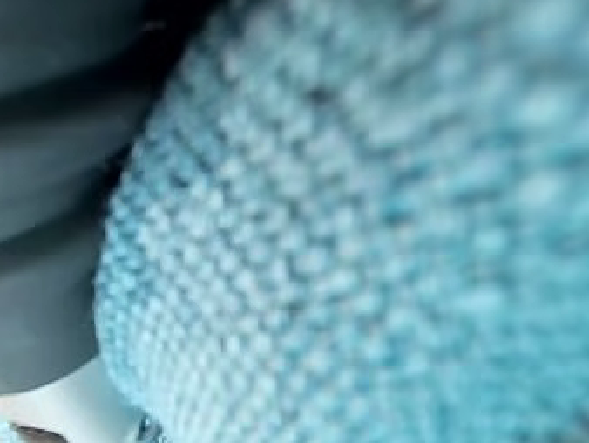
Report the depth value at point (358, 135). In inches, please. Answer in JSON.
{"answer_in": 2.0}

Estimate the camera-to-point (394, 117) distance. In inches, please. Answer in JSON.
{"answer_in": 2.0}

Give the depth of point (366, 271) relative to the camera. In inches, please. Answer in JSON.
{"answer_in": 2.1}

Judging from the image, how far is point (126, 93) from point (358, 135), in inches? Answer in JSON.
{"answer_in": 1.4}

